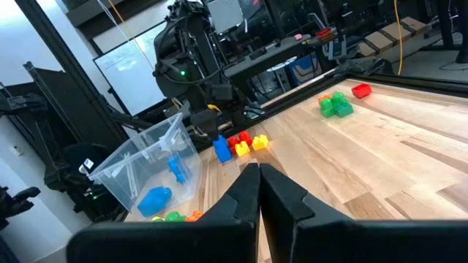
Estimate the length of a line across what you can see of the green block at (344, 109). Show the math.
Physical size: about 3.7 cm
Edges: (335, 113), (351, 106)
Size in pixels = sqrt((351 - 335)^2 + (113 - 106)^2) = 17 px
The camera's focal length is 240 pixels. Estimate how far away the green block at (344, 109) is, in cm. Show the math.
Distance from the camera = focal length * physical size / size in pixels = 240 * 3.7 / 17 = 52.2 cm
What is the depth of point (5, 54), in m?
2.629
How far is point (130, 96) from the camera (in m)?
3.418
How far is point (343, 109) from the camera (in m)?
0.532
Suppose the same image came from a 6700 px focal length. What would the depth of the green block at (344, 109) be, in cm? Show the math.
Distance from the camera = focal length * physical size / size in pixels = 6700 * 3.7 / 17 = 1458.2 cm
